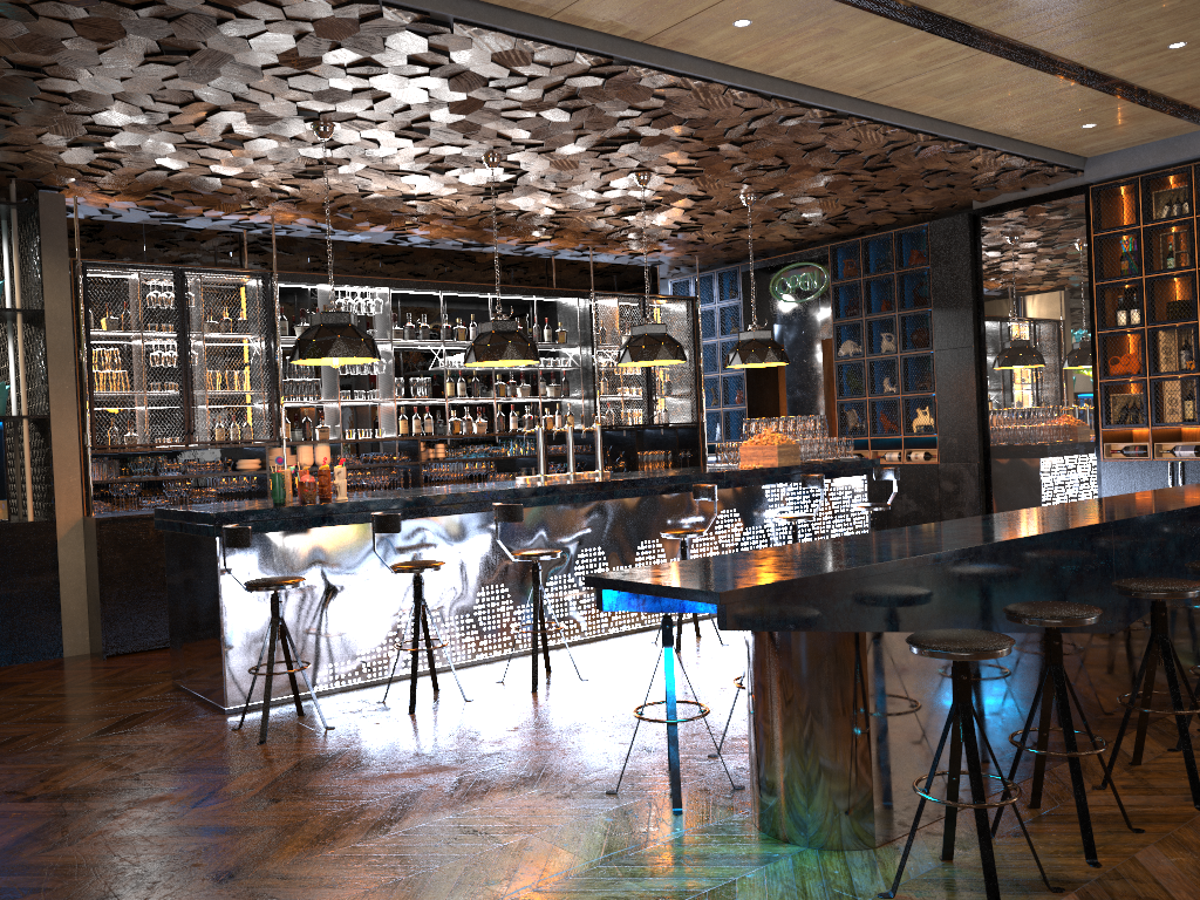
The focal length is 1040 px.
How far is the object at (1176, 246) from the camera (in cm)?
890.2
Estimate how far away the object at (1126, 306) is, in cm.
939.9
